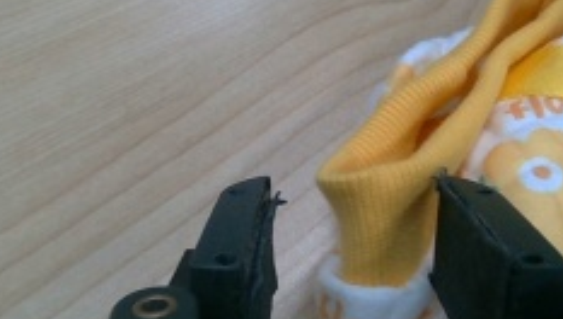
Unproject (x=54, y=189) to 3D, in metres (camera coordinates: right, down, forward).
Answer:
(-0.066, 0.009, 0.156)

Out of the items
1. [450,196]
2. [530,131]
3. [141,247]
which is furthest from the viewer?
[141,247]

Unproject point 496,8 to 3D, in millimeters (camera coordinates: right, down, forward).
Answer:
(55, -39, 135)

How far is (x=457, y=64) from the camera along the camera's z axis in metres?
0.124

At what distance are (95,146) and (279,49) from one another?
7.0 centimetres

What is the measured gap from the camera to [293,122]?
171 millimetres

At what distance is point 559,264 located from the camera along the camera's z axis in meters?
0.064

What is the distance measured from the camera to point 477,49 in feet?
0.418

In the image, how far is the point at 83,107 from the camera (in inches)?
6.75

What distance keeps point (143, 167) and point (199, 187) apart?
0.72 inches

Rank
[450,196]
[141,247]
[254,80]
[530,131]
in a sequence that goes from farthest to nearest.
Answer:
[254,80] > [141,247] > [530,131] > [450,196]

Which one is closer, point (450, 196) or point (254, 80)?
point (450, 196)

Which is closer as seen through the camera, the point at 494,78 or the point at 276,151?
the point at 494,78

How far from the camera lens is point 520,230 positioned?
71mm

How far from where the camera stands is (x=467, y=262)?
7.6cm

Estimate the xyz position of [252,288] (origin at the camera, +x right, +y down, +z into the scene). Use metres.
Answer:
(-0.004, 0.019, 0.076)

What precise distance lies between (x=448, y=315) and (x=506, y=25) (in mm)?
84

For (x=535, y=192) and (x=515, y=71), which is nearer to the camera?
(x=535, y=192)

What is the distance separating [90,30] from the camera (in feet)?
0.621

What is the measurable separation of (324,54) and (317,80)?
0.040 feet

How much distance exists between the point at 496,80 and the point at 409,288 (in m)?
0.055

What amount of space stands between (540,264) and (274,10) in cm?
15.2

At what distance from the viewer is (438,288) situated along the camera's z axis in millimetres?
88
